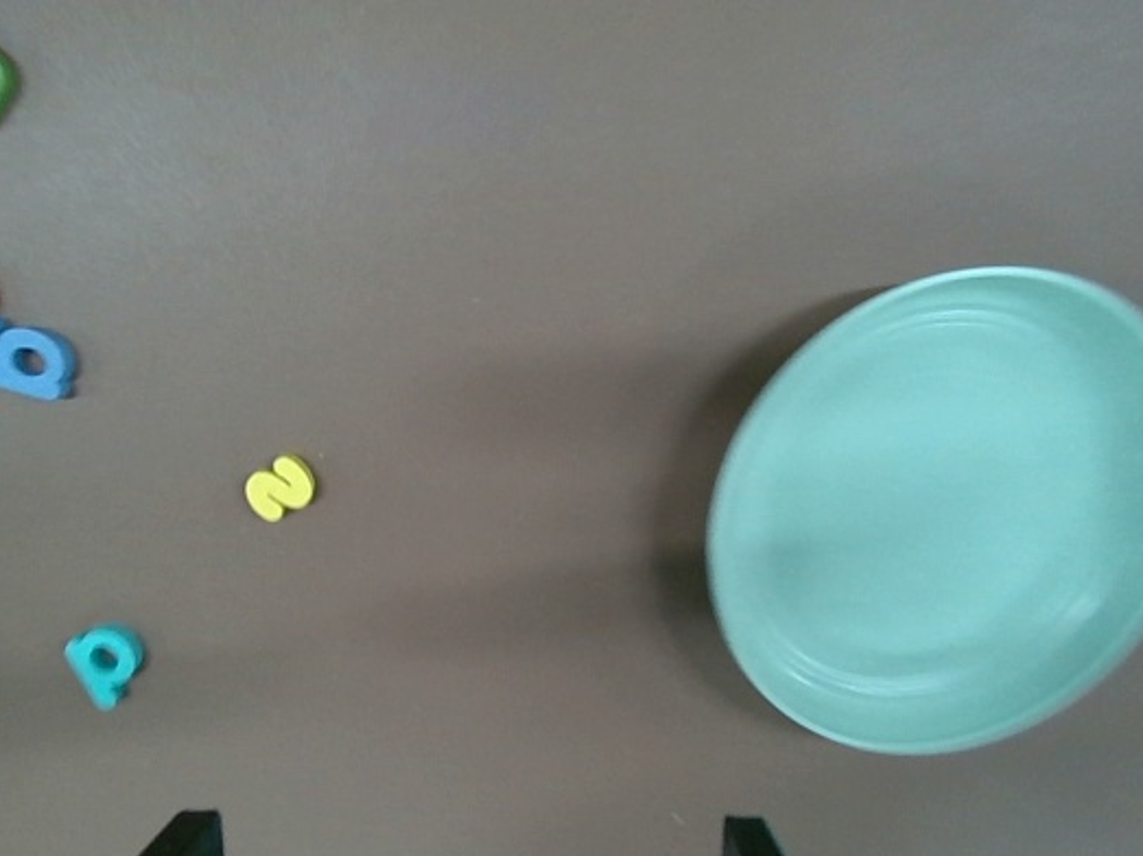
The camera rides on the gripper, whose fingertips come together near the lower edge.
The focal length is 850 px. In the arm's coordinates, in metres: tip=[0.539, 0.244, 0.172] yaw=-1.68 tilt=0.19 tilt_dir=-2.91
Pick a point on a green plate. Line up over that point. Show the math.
Green plate: pixel (958, 509)
Spot straight below the gripper: (474, 543)
Error right in the picture ≈ 0.199 m
Error up in the picture ≈ 0.009 m
Picture right, in the arm's axes = (cos(yaw), sin(yaw)) = (cos(-1.68), sin(-1.68)) = (-0.109, -0.994)
Picture up, in the arm's axes = (-sin(yaw), cos(yaw)) = (0.994, -0.109)
Move = error right × picture right + error up × picture up = 0.199 × (-0.109, -0.994) + 0.009 × (0.994, -0.109) = (-0.013, -0.199) m
New position = tip + move = (0.539, 0.244) + (-0.013, -0.199) = (0.526, 0.045) m
Length of the move = √((-0.013)² + (-0.199)²) = 0.199 m
Lined up to begin with (within 0.02 m)? 0.199 ≥ 0.02, so no
